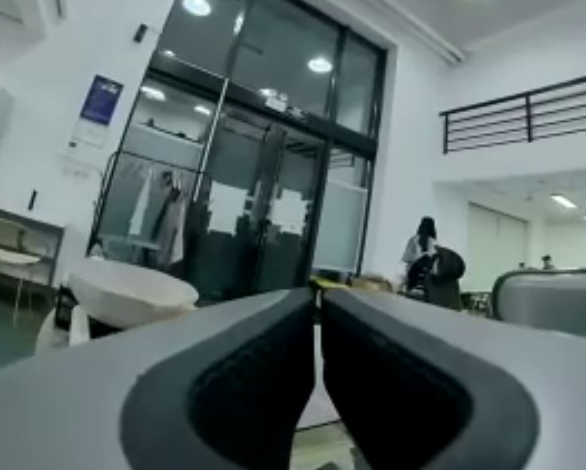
**How far off is point (330, 3) from whoever took this picture? Roughly is fine.**
3.8 meters

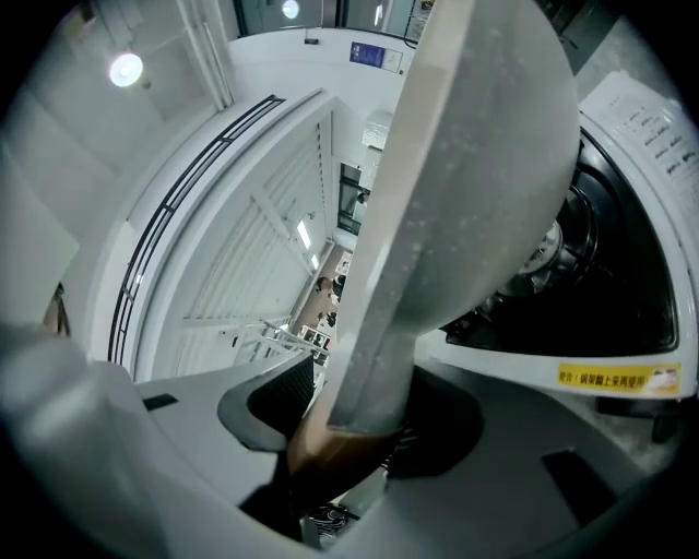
**How far off is point (348, 183) from whoever took this picture? Roughly is fine.**
3.9 meters

